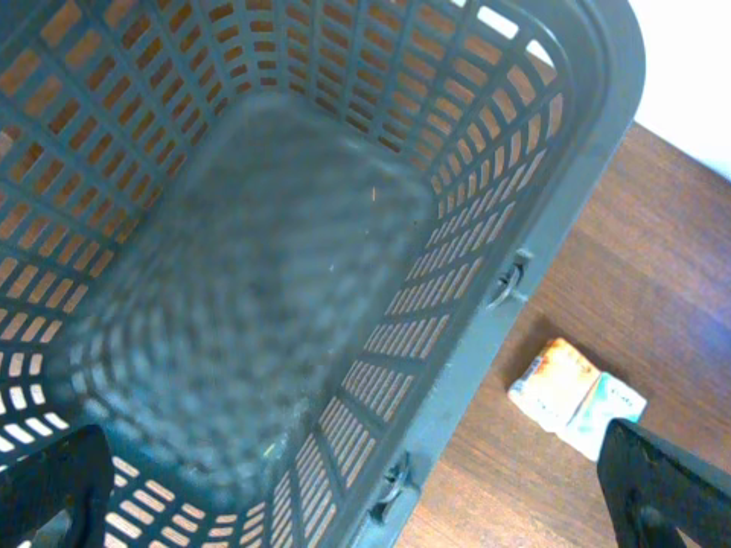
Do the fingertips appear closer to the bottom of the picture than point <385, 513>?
No.
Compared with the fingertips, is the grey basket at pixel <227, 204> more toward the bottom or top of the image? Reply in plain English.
The grey basket at pixel <227, 204> is closer to the top edge than the fingertips.
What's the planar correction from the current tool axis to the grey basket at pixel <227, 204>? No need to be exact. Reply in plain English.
The sideways and vertical offset from the gripper's axis to the grey basket at pixel <227, 204> is 0.13 m left and 0.08 m down.
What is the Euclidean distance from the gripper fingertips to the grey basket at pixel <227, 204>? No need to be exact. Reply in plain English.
Measured at the fingertips, my distance to the grey basket at pixel <227, 204> is 0.42 m.
